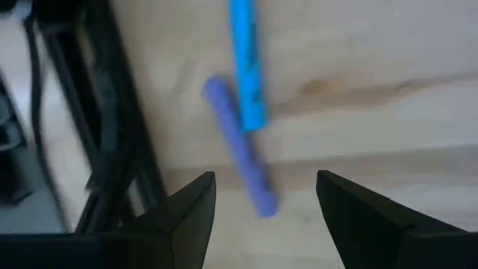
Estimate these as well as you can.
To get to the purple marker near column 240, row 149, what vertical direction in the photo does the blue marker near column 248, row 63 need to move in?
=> Down
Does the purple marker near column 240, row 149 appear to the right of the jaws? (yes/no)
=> No
